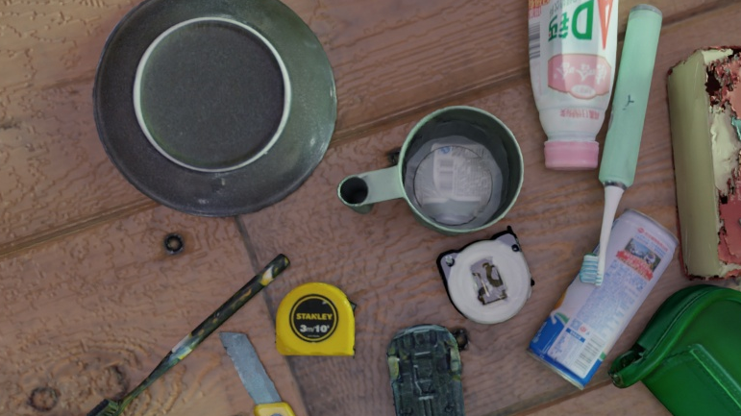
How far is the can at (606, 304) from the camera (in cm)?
66.4
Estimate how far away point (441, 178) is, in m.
0.586
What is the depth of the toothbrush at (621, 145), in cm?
65.8
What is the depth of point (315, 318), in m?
0.642
